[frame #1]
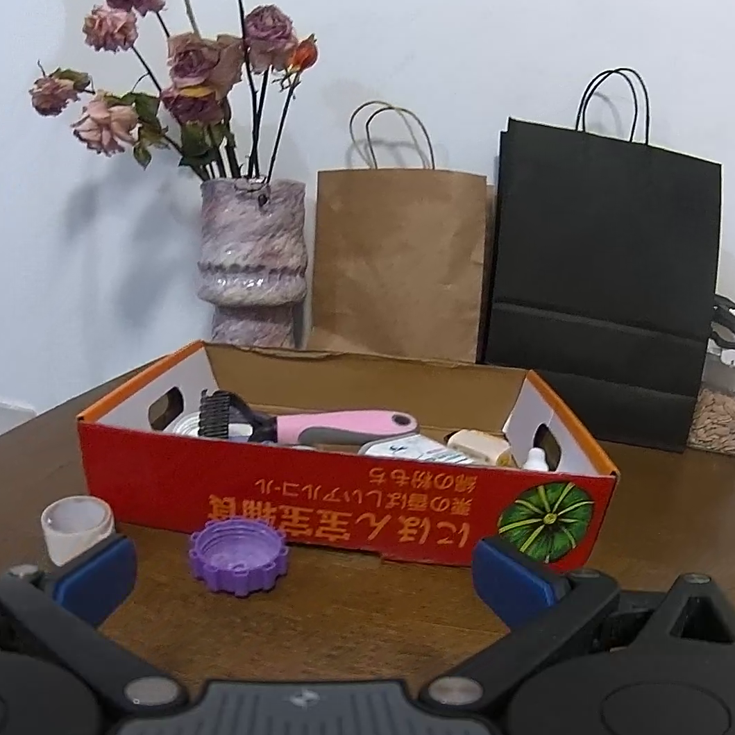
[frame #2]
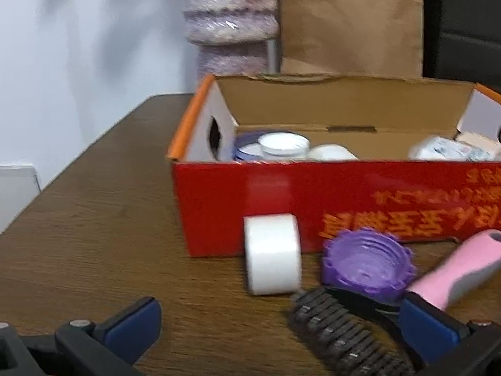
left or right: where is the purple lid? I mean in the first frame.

left

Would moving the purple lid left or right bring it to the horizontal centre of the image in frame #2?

left

